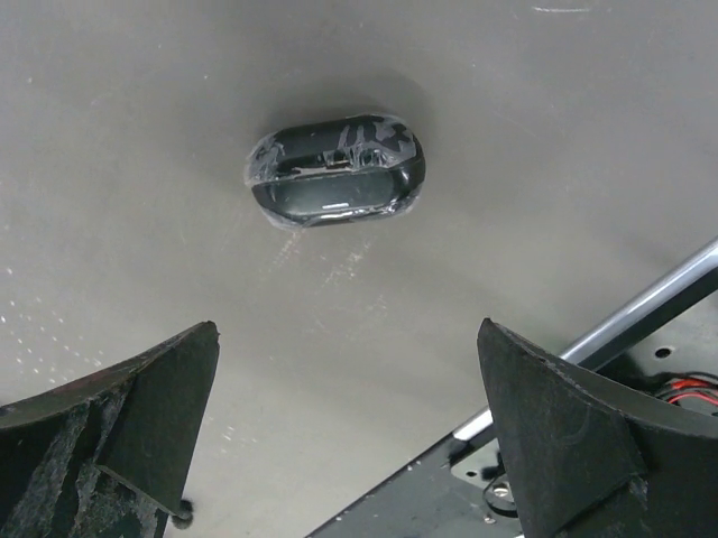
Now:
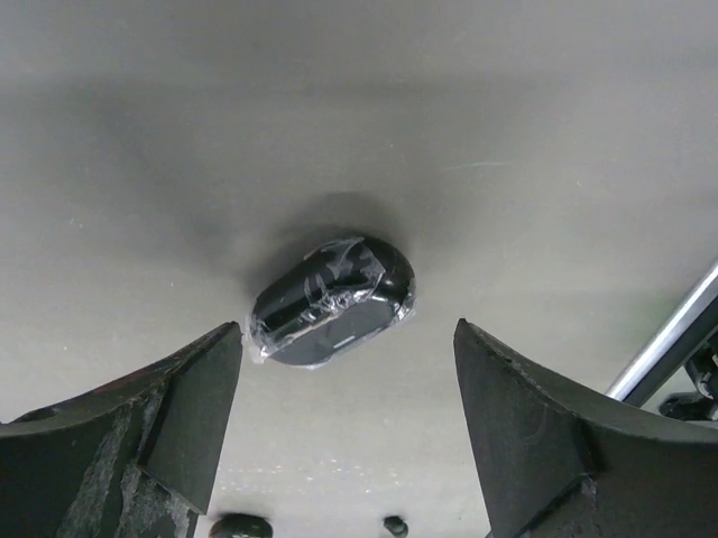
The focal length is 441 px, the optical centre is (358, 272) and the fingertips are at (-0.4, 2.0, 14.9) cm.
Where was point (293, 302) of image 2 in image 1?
[323, 139]
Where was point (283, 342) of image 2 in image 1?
[286, 174]
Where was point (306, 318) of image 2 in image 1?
[326, 159]
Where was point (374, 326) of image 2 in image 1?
[369, 204]
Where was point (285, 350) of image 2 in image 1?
[281, 184]
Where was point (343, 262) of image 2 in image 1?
[387, 129]
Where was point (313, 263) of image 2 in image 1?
[358, 119]
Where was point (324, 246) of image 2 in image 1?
[371, 112]
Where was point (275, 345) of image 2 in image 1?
[276, 173]
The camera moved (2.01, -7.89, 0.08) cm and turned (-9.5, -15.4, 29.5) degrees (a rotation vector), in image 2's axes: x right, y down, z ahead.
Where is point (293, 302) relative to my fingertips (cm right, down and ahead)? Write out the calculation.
Match in image 1: (323, 139)
Lens distortion: small
Without the rotation = (323, 139) rotated by (9.5, 15.4, -29.5) degrees = (354, 65)
Shift in y = 65 - 302 = -237 px
Pixels from centre = 65 - 272 = -207 px
Depth = (focal length * move down - pixels from centre * move ahead) / shift = (441 * (-7.89) - (-207) * 0.08) / (-237) = (-3479.49 - (-16.56)) / (-237) = -3462.93 / (-237) = 14.6 cm
Right of the camera = (x - centre x) * depth / focal length = (293 - 358) * 14.6 / 441 = -2.2 cm
Down from the camera = (y - centre y) * depth / focal length = (302 - 272) * 14.6 / 441 = 1.0 cm
From the fingertips = (right, down, depth) - fingertips = (-2.2, 1.0, 14.6) - (-0.4, 2.0, 14.9) = (-1.8, -1.0, -0.3) cm
Would closing now pinch that exact spot? maybe
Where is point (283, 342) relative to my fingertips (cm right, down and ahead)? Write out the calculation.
Match in image 1: (286, 174)
Lens distortion: small
Without the rotation = (286, 174) rotated by (9.5, 15.4, -29.5) degrees = (341, 120)
Shift in y = 120 - 342 = -222 px
Pixels from centre = 120 - 272 = -152 px
Depth = (focal length * move down - pixels from centre * move ahead) / shift = (441 * (-7.89) - (-152) * 0.08) / (-222) = (-3479.49 - (-12.16)) / (-222) = -3467.33 / (-222) = 15.6 cm
Right of the camera = (x - centre x) * depth / focal length = (283 - 358) * 15.6 / 441 = -2.7 cm
Down from the camera = (y - centre y) * depth / focal length = (342 - 272) * 15.6 / 441 = 2.5 cm
From the fingertips = (right, down, depth) - fingertips = (-2.7, 2.5, 15.6) - (-0.4, 2.0, 14.9) = (-2.3, 0.5, 0.7) cm
Would closing now pinch that exact spot? maybe
